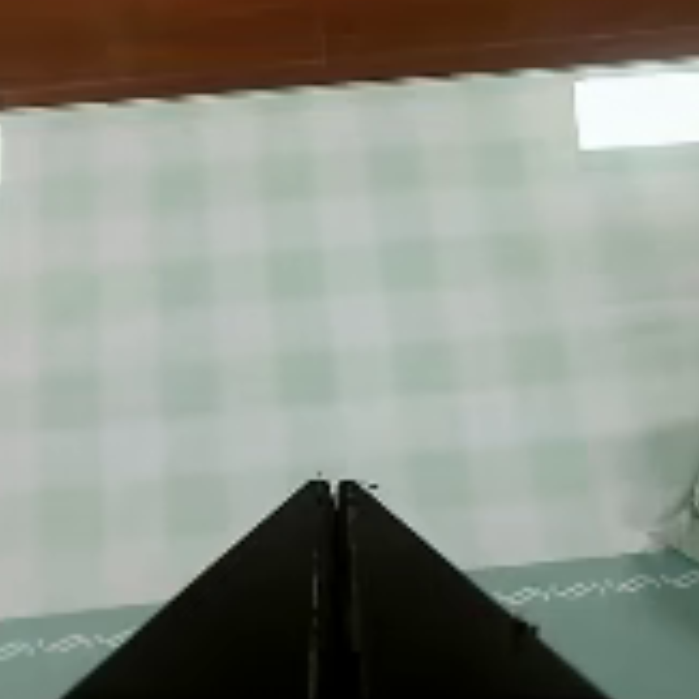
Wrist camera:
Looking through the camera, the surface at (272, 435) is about 666 mm away.
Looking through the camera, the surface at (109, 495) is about 648 mm away.
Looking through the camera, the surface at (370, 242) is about 725 mm away.
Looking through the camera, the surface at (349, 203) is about 737 mm away.
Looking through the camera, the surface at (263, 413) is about 672 mm away.
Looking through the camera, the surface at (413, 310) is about 704 mm away.
